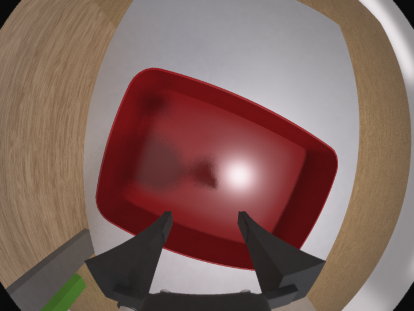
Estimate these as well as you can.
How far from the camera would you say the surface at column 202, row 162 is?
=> I'd say 0.237 metres.
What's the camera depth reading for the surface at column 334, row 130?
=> About 0.242 metres from the camera.
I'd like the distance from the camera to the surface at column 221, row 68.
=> 0.230 metres.
